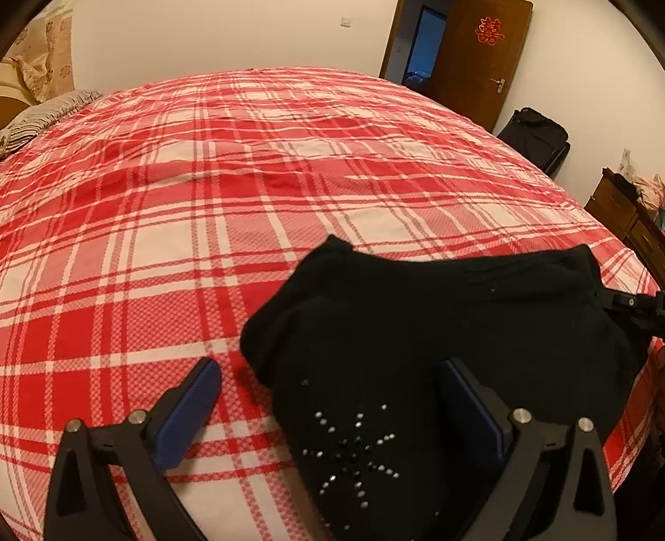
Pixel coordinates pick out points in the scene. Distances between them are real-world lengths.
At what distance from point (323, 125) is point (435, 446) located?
417 millimetres

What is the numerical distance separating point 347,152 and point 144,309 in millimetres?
278

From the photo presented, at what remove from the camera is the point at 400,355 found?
10.7 cm

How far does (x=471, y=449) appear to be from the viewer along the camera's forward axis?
66 millimetres

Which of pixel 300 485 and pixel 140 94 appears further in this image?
pixel 140 94

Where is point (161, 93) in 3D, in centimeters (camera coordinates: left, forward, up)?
(48.2, 51.5, 51.5)

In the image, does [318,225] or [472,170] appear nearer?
[318,225]

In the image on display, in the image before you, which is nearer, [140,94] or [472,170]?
[472,170]

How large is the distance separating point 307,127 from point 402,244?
26.5cm

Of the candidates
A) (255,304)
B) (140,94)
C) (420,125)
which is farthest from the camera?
(140,94)

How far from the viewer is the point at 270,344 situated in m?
0.100

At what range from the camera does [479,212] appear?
0.826 ft

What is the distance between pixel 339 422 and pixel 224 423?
51mm

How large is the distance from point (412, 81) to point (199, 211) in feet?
15.451

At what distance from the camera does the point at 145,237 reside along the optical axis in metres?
0.153

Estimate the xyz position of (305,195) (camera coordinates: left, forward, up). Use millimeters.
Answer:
(23, 221, 65)

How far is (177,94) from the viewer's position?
0.482 meters

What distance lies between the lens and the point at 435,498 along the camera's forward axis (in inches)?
2.49

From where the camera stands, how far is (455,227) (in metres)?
0.227

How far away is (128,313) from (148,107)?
0.555m

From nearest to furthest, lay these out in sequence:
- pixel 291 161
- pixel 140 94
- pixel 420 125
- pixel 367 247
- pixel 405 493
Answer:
pixel 405 493 → pixel 367 247 → pixel 291 161 → pixel 420 125 → pixel 140 94

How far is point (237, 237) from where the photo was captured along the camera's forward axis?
16.9cm

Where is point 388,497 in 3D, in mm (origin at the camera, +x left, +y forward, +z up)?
(-19, 61, -72)
